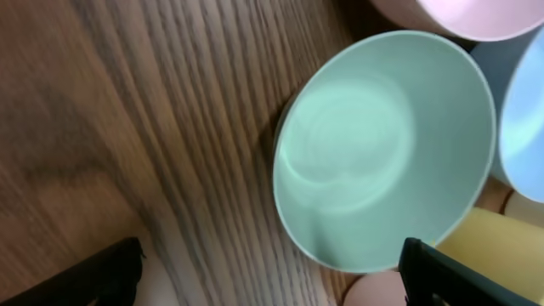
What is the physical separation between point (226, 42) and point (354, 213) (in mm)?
130

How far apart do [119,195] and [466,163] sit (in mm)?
193

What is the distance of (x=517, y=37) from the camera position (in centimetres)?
14.1

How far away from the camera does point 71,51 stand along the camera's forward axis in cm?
12.8

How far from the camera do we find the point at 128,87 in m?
0.14

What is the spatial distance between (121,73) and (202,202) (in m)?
0.08

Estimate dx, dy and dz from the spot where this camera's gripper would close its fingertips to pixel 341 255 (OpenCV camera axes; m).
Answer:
(0.038, 0.022, 0.055)

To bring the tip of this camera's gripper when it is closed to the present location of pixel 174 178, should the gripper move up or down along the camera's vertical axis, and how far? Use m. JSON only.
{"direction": "up", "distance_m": 0.020}

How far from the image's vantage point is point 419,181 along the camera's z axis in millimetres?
174

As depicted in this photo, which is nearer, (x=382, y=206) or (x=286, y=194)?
(x=286, y=194)

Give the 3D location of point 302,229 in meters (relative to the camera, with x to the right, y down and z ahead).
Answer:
(0.016, 0.040, 0.146)

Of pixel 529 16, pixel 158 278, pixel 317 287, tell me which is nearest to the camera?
pixel 529 16

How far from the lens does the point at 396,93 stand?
0.564ft

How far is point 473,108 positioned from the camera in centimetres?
14.1

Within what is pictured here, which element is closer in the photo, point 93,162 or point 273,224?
point 93,162

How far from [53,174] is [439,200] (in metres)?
0.21

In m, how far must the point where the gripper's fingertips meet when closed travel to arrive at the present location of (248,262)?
0.10

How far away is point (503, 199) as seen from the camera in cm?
22.3

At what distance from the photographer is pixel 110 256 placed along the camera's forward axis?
0.258 ft

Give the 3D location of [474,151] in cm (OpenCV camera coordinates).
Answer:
(10.9, -0.1, 14.7)

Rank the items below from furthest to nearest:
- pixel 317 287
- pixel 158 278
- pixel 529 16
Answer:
pixel 317 287, pixel 158 278, pixel 529 16

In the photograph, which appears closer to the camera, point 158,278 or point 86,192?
point 86,192

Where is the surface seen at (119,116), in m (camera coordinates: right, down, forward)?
(-0.078, -0.019, 0.140)

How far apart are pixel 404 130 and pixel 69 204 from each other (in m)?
0.20

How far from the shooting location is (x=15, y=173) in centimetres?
13.7

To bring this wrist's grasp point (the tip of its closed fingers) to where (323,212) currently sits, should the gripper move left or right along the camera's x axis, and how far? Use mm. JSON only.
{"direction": "right", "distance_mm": 34}

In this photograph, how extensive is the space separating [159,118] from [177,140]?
0.01 meters
